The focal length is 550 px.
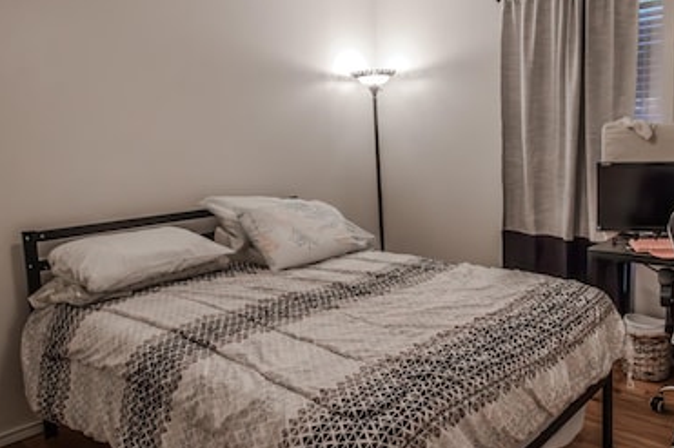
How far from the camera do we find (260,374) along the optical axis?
5.27 ft

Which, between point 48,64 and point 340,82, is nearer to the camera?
point 48,64

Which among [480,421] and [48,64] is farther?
[48,64]

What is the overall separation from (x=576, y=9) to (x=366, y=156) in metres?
1.83

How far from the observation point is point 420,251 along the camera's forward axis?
4.23 m

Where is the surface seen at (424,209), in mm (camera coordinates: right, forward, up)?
(677, 4159, 113)

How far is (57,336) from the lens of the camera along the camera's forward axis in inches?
94.1

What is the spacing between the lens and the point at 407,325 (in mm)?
1923

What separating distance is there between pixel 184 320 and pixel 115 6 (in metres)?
1.81

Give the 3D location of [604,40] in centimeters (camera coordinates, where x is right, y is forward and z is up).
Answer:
(154, 300, 105)

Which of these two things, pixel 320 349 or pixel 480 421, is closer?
pixel 480 421

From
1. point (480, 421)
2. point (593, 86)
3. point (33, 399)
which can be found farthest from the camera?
point (593, 86)

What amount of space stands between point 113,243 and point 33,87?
0.84m

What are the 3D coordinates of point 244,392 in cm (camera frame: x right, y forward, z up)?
(-24, 153, -45)

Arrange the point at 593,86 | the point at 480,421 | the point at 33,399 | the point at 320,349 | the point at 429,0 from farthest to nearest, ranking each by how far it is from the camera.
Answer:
1. the point at 429,0
2. the point at 593,86
3. the point at 33,399
4. the point at 320,349
5. the point at 480,421

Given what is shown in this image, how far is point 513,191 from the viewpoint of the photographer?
357 centimetres

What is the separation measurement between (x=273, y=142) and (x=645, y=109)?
89.6 inches

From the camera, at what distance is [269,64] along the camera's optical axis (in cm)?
363

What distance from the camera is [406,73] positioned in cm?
410

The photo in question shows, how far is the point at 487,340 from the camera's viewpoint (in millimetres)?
1765

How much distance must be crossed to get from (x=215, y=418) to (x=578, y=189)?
8.39 ft

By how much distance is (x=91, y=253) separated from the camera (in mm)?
2519

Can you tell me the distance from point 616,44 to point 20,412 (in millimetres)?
3603
